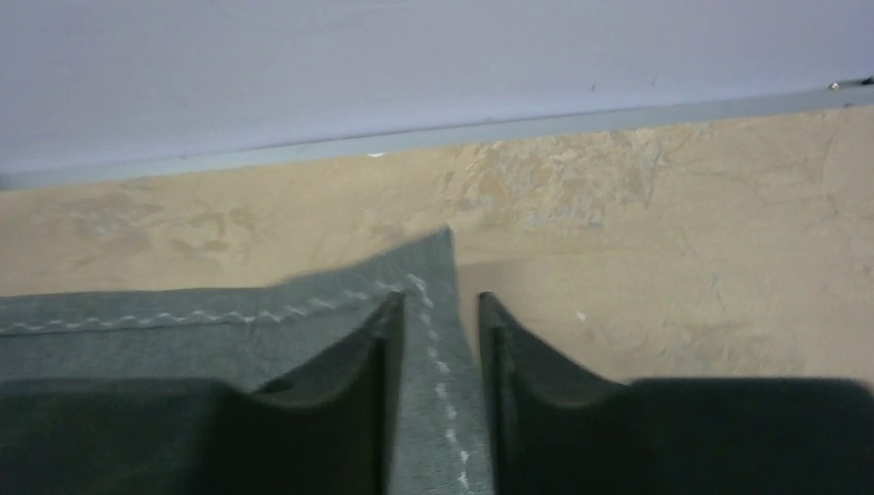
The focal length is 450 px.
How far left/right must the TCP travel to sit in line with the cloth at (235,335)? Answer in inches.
5.0 in left
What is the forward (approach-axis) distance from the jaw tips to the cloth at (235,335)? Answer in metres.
0.051 m
